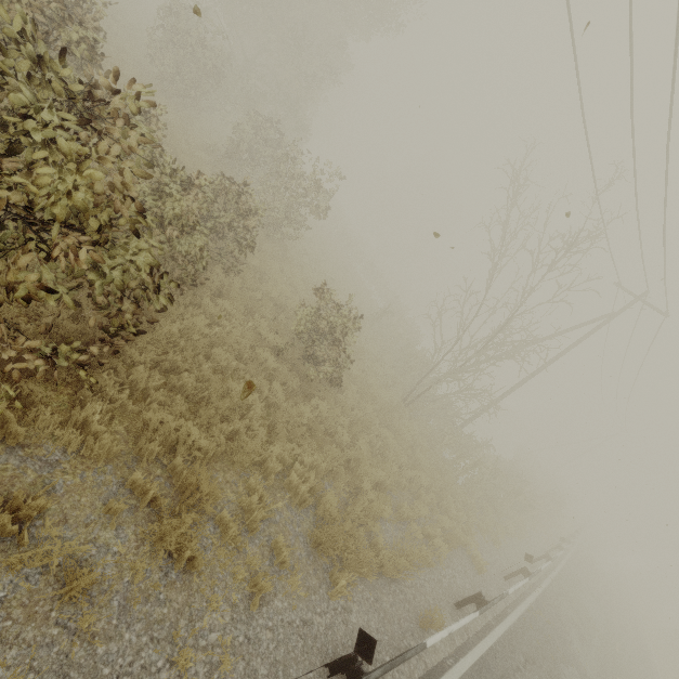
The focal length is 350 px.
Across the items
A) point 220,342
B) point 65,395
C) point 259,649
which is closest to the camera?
point 259,649

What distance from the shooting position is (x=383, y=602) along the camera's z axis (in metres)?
6.48

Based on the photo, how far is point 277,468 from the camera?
629 cm

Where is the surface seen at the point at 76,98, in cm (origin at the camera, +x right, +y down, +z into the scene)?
(-237, -218, 313)

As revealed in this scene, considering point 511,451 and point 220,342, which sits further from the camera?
point 511,451

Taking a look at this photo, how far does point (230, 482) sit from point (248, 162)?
1564cm

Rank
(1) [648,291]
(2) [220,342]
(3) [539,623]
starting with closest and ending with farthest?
(2) [220,342], (3) [539,623], (1) [648,291]

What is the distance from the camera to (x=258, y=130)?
658 inches

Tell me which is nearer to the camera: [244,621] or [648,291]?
[244,621]

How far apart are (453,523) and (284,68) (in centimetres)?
2541

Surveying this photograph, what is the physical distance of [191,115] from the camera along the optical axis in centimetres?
1881

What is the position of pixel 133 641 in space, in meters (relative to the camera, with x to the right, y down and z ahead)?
(-1.99, 2.92, 3.37)

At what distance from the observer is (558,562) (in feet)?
64.7

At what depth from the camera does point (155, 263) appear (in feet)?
12.5

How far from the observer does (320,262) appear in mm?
19516

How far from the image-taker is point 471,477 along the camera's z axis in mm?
16343

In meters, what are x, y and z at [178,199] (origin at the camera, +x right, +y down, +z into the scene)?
(-2.83, -2.46, 6.09)

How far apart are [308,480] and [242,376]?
2.48 metres

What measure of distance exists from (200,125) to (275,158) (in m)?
8.58

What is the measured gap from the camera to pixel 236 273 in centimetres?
1005

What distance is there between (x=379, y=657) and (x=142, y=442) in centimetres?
503

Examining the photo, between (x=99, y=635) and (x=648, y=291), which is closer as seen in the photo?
(x=99, y=635)
